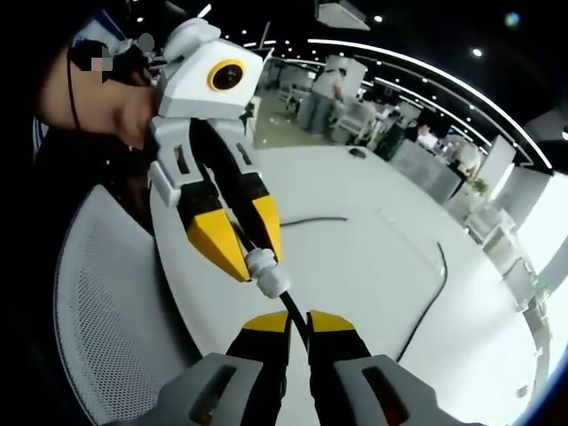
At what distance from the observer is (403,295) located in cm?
34.6

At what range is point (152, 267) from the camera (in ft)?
0.847

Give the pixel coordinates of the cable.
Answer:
(291,308)

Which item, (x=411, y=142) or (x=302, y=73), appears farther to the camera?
(x=302, y=73)

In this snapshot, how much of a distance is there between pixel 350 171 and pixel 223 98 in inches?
27.14

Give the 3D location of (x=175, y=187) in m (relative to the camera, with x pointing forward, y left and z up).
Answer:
(0.095, 0.070, 0.020)

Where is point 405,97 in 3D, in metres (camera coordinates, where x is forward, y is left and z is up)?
(3.785, -3.223, 3.537)

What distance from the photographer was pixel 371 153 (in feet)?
3.524

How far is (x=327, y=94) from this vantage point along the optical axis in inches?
106.89

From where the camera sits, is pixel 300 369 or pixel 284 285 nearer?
pixel 284 285

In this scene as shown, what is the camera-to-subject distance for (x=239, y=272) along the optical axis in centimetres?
10.3

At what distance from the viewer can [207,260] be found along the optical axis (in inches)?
11.92

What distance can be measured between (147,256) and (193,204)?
0.909ft

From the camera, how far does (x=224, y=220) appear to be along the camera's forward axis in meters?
0.106

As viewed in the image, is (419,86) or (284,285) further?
(419,86)

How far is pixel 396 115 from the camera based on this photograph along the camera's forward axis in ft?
11.795

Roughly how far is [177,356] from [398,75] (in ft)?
20.889

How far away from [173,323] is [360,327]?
0.309 metres
